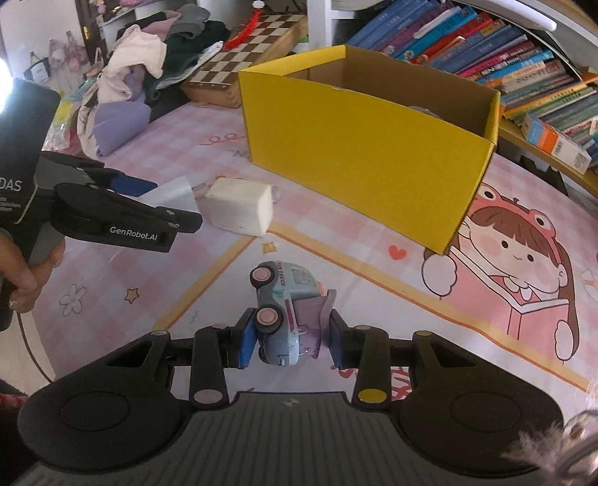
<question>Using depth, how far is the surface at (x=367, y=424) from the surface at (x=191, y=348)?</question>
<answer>About 6.0 centimetres</answer>
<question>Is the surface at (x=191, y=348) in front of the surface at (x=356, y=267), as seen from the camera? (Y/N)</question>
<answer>Y</answer>
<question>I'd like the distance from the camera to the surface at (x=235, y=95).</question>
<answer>About 42.6 centimetres</answer>
